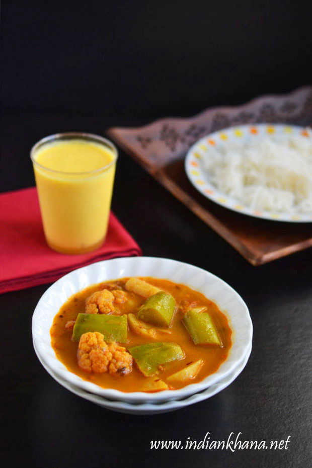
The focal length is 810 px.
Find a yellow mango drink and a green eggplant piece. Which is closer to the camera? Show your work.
Yellow mango drink: at (75, 189), depth ≈ 68.6 cm
Green eggplant piece: at (155, 356), depth ≈ 55.6 cm
Compare the depths: 55.6 < 68.6
Closer to the camera: green eggplant piece
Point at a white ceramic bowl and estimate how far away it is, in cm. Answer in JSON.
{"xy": [144, 270], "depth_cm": 64.2}
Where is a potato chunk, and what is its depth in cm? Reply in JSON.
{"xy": [185, 373], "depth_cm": 54.5}
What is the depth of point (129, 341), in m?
0.573
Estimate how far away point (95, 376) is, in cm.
54.2
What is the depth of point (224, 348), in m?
0.572
